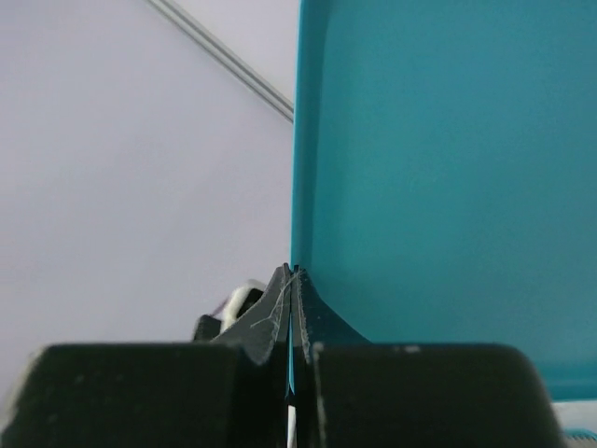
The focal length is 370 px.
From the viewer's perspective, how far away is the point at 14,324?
666 millimetres

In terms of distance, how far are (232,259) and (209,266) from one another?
5.5 cm

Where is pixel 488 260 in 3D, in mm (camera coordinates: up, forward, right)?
(-16, 166, 88)

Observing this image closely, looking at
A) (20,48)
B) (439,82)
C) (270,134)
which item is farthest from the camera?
(270,134)

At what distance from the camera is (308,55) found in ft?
0.470

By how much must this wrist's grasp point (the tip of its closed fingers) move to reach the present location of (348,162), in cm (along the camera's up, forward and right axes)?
(4.7, 0.7, 2.4)

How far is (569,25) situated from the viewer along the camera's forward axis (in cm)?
13.4

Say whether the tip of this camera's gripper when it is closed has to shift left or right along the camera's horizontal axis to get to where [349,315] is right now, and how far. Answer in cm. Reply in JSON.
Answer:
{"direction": "right", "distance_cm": 2.7}

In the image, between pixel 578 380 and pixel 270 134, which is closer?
pixel 578 380

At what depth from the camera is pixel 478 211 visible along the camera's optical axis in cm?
15.9

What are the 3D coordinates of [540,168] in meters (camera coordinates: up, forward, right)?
(0.024, 0.153, 0.103)

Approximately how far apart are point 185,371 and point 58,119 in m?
0.835

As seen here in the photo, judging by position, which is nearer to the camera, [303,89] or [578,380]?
[303,89]

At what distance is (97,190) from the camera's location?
72.6cm

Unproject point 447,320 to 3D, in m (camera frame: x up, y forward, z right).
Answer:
(-0.047, 0.177, 0.074)

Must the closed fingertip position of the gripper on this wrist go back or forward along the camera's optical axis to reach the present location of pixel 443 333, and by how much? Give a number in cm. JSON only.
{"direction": "forward", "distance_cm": 3.1}

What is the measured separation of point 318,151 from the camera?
15.5 cm

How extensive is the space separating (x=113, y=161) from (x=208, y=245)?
0.263 m

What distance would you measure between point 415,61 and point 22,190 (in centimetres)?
77.1

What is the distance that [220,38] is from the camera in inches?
32.52

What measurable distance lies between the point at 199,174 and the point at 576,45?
29.53 inches

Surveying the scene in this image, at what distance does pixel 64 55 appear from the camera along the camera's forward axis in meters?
0.706

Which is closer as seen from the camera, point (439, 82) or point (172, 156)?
point (439, 82)

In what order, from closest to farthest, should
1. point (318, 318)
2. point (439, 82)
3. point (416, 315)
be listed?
point (318, 318) → point (439, 82) → point (416, 315)

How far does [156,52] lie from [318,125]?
771mm

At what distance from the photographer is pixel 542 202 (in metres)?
0.158

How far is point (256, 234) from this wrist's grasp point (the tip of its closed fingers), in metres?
0.727
